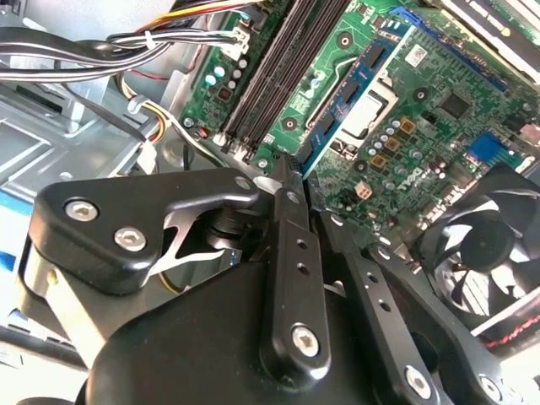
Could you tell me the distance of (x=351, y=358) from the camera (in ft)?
0.246

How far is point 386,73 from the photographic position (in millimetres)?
253

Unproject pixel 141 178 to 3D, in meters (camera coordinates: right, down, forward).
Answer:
(-0.036, -0.006, 0.094)

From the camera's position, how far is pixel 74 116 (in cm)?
28.8

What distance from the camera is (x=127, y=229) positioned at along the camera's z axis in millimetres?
77

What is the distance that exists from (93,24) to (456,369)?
0.311 m

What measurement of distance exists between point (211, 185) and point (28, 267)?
5.2 cm

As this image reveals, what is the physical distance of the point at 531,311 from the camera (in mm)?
181

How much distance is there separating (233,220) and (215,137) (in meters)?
0.169

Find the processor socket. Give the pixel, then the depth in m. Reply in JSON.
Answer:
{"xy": [367, 114], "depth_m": 0.267}

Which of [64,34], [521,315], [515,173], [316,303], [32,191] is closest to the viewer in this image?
[316,303]

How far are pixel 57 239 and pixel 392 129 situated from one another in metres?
0.257

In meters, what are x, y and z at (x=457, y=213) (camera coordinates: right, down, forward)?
(0.146, 0.010, 0.257)

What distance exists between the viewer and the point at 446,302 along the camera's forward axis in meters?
0.231

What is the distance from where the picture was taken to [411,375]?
68 millimetres

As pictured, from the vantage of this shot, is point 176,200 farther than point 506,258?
No

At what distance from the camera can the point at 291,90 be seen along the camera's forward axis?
26.2 cm

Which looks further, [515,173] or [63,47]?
[515,173]

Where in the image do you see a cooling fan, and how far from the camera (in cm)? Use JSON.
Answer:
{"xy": [481, 253], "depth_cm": 21.9}
